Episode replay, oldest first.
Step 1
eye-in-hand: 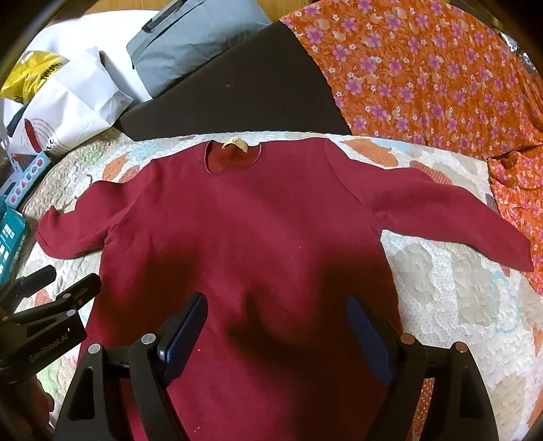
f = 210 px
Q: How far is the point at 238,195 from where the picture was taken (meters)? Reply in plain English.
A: Measured from the camera, the point at 238,195 is 0.259 metres away.
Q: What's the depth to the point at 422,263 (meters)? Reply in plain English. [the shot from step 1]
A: The point at 422,263 has a depth from the camera of 0.192 metres.
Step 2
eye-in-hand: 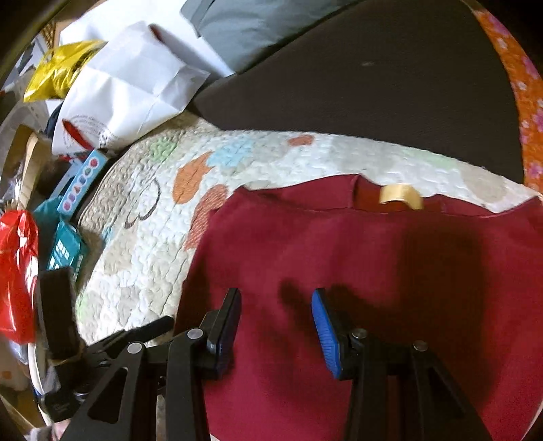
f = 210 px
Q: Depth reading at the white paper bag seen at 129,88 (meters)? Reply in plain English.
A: The white paper bag seen at 129,88 lies at roughly 0.293 metres from the camera.
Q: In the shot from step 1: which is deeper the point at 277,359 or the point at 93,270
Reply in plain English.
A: Between the point at 277,359 and the point at 93,270, the more distant from the lens is the point at 93,270.
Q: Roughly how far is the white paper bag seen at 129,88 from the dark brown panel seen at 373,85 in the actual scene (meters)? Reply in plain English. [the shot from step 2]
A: The white paper bag seen at 129,88 and the dark brown panel seen at 373,85 are 0.483 metres apart.
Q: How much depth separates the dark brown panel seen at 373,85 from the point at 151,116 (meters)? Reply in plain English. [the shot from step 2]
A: Along the viewing axis, the point at 151,116 lies beyond the dark brown panel seen at 373,85 by 0.177 metres.
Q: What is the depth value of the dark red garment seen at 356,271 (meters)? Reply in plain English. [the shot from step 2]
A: Measured from the camera, the dark red garment seen at 356,271 is 0.129 metres away.
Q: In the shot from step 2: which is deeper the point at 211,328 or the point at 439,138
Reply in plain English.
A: Of the two, the point at 211,328 and the point at 439,138, the farther is the point at 439,138.
